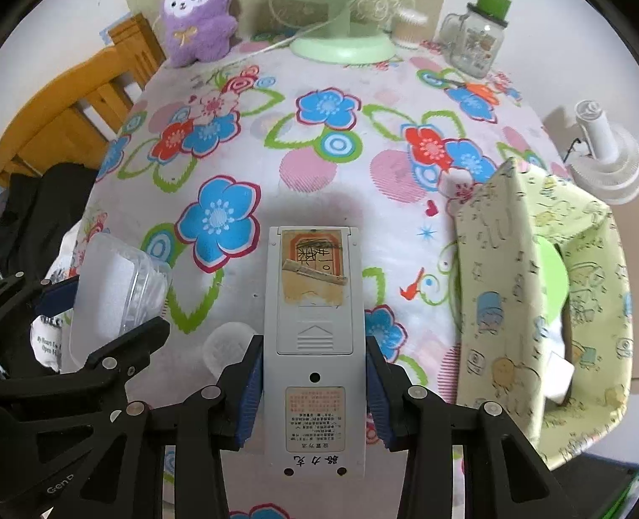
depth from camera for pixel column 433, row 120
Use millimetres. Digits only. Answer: 264
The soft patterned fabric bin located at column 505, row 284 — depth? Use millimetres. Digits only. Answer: 129
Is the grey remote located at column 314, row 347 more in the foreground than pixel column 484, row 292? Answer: yes
